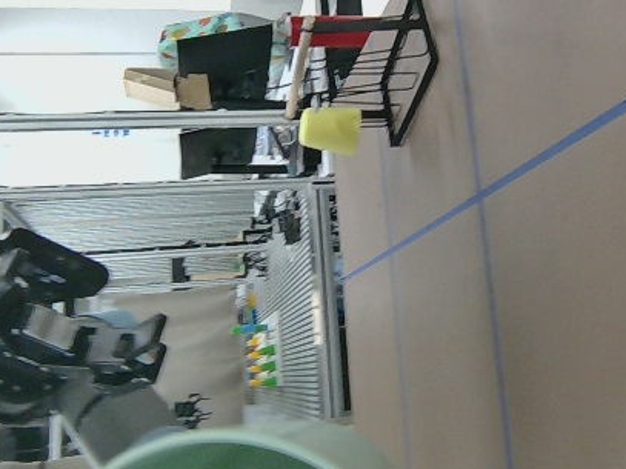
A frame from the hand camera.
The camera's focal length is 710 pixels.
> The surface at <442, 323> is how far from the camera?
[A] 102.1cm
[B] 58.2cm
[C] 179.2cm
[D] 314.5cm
A
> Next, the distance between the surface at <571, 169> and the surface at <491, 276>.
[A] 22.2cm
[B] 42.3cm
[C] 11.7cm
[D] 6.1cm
A
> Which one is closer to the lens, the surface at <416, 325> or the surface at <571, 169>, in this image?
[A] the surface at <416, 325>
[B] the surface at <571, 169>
B
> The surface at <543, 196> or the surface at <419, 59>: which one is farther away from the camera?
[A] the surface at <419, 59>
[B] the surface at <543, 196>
A
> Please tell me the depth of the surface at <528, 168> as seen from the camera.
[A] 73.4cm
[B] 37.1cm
A
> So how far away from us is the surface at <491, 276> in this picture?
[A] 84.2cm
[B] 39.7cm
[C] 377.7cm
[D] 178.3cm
A
